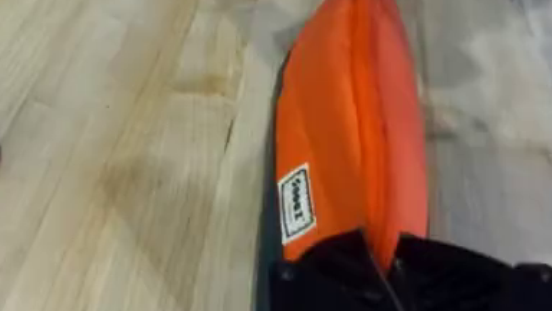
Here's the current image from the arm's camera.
How far away from the viewer does the spot at pixel column 143, row 249 sit?
The camera is 27.9 centimeters from the spot at pixel column 143, row 249.

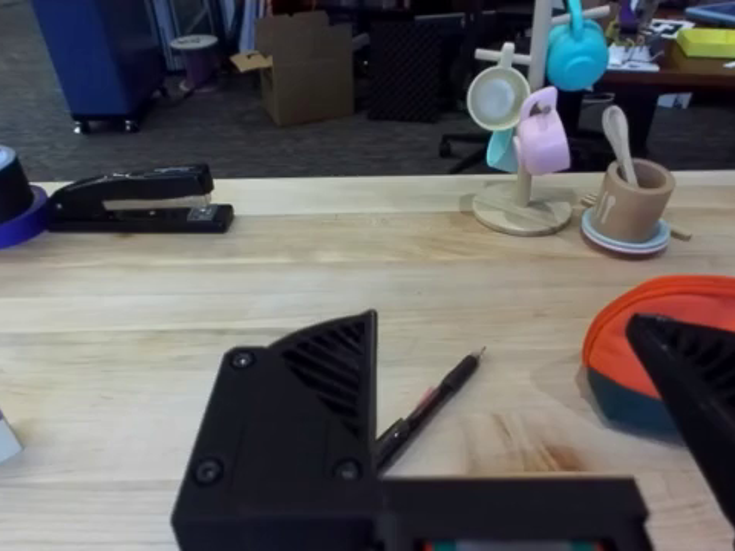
How far away from the viewer does the spot at pixel column 83, row 107 sit?
The camera is 304.5 centimeters from the spot at pixel column 83, row 107.

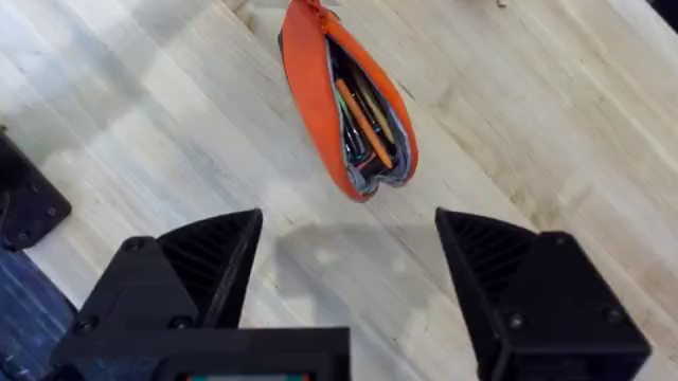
How far away from the viewer does the spot at pixel column 345, row 137 sit?
The camera is 43.3 centimeters from the spot at pixel column 345, row 137.

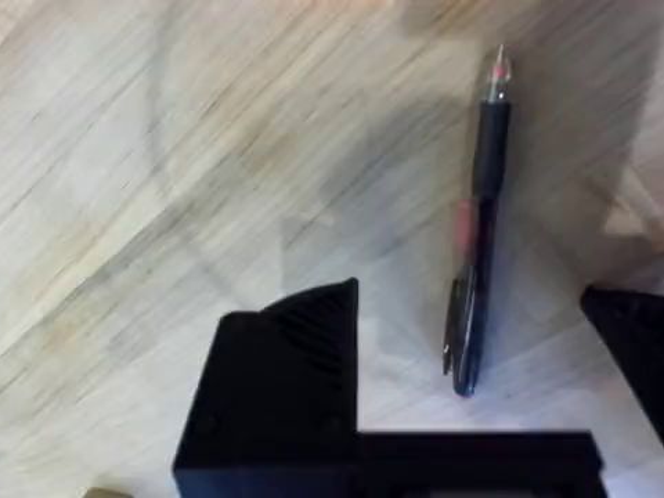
How far away from the viewer does the table at pixel column 89, row 180 sit?
The camera is 23.2 centimeters from the table at pixel column 89, row 180.

